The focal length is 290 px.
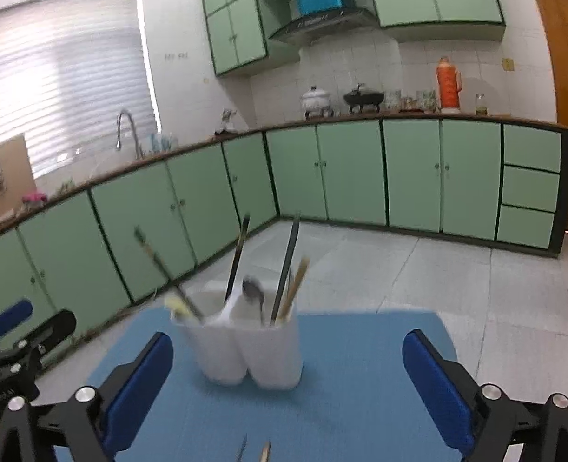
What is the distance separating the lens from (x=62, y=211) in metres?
1.095

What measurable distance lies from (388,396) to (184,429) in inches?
10.42

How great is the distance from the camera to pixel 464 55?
143.8 cm

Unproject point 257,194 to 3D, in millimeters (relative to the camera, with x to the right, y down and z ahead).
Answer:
(-203, -285, 2195)

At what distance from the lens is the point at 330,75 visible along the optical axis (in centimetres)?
216.0

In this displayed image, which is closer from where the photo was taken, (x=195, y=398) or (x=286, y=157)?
(x=195, y=398)

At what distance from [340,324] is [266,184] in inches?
75.36

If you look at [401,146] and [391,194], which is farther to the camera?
[391,194]

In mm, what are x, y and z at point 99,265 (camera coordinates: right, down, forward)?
(-982, 166, 1279)

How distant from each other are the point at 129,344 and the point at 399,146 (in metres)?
1.650

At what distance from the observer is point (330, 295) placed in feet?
4.394

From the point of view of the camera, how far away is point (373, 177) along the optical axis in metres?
1.757

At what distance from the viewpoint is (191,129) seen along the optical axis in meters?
2.238

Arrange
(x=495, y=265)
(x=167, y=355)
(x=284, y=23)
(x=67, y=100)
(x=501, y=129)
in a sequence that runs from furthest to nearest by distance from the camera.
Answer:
(x=284, y=23) > (x=67, y=100) > (x=495, y=265) > (x=501, y=129) > (x=167, y=355)

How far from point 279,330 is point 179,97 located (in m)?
2.354

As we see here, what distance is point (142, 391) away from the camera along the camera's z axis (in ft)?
0.252

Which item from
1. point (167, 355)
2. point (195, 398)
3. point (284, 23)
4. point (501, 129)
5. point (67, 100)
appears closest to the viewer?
point (167, 355)

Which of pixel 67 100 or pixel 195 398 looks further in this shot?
pixel 67 100

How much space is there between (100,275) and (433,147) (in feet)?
6.489

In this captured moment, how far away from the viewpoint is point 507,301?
39.01 inches

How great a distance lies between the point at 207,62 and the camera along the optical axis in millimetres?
2244

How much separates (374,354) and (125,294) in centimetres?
148.3

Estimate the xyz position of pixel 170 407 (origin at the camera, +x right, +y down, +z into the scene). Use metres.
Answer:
(-0.160, 0.243, 0.319)
